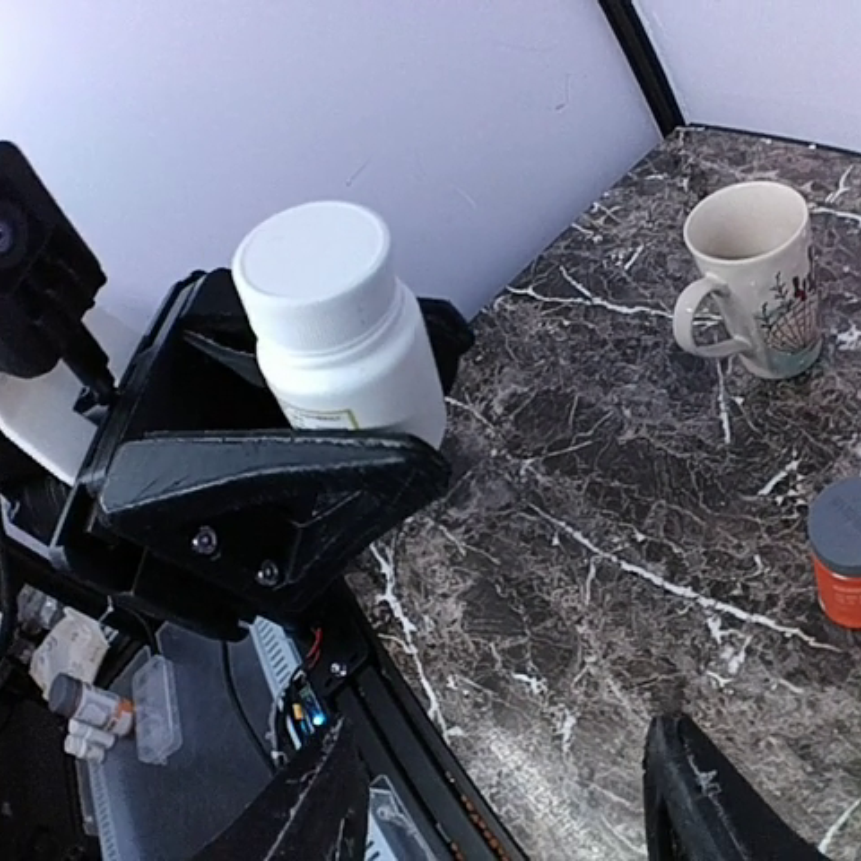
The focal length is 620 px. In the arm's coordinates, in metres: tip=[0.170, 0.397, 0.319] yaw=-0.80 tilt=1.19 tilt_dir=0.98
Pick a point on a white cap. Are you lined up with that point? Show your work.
White cap: pixel (314, 278)
Going straight down, the gripper lands at: (747, 806)
Gap right in the picture ≈ -0.006 m
Gap up in the picture ≈ 0.061 m
Picture right, in the arm's axes = (cos(yaw), sin(yaw)) = (cos(-0.80), sin(-0.80)) = (0.697, -0.717)
Picture up, in the arm's axes = (-sin(yaw), cos(yaw)) = (0.717, 0.697)
Move = gap right · picture right + gap up · picture up = -0.006 · (0.697, -0.717) + 0.061 · (0.717, 0.697) = (0.040, 0.047) m
Target = tip + move = (0.170, 0.397) + (0.040, 0.047) = (0.210, 0.444) m
Distance to move = √(0.040² + 0.047²) = 0.062 m
Lined up (within 0.02 m)? 0.062 ≥ 0.02, so no
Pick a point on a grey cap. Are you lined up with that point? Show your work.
Grey cap: pixel (856, 512)
Going straight down, the gripper lands at: (747, 806)
Gap right in the picture ≈ 0.095 m
Gap up in the picture ≈ 0.125 m
Picture right, in the arm's axes = (cos(yaw), sin(yaw)) = (cos(-0.80), sin(-0.80)) = (0.697, -0.717)
Picture up, in the arm's axes = (-sin(yaw), cos(yaw)) = (0.717, 0.697)
Move = gap right · picture right + gap up · picture up = 0.095 · (0.697, -0.717) + 0.125 · (0.717, 0.697) = (0.156, 0.019) m
Target = tip + move = (0.170, 0.397) + (0.156, 0.019) = (0.326, 0.416) m
Distance to move = √(0.156² + 0.019²) = 0.157 m
Lined up (within 0.02 m)? 0.157 ≥ 0.02, so no
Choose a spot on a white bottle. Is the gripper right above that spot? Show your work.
White bottle: pixel (347, 363)
Going straight down, the gripper lands at: (747, 806)
Gap right in the picture ≈ -0.010 m
Gap up in the picture ≈ 0.059 m
Picture right, in the arm's axes = (cos(yaw), sin(yaw)) = (cos(-0.80), sin(-0.80)) = (0.697, -0.717)
Picture up, in the arm's axes = (-sin(yaw), cos(yaw)) = (0.717, 0.697)
Move = gap right · picture right + gap up · picture up = -0.010 · (0.697, -0.717) + 0.059 · (0.717, 0.697) = (0.035, 0.048) m
Target = tip + move = (0.170, 0.397) + (0.035, 0.048) = (0.205, 0.445) m
Distance to move = √(0.035² + 0.048²) = 0.059 m
Lined up (within 0.02 m)? 0.059 ≥ 0.02, so no
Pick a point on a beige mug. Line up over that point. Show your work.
Beige mug: pixel (748, 232)
Going straight down, the gripper lands at: (747, 806)
Gap right in the picture ≈ 0.104 m
Gap up in the picture ≈ 0.367 m
Picture right, in the arm's axes = (cos(yaw), sin(yaw)) = (cos(-0.80), sin(-0.80)) = (0.697, -0.717)
Picture up, in the arm's axes = (-sin(yaw), cos(yaw)) = (0.717, 0.697)
Move = gap right · picture right + gap up · picture up = 0.104 · (0.697, -0.717) + 0.367 · (0.717, 0.697) = (0.336, 0.181) m
Target = tip + move = (0.170, 0.397) + (0.336, 0.181) = (0.506, 0.578) m
Distance to move = √(0.336² + 0.181²) = 0.382 m
Already lined up (within 0.02 m)? 0.382 ≥ 0.02, so no
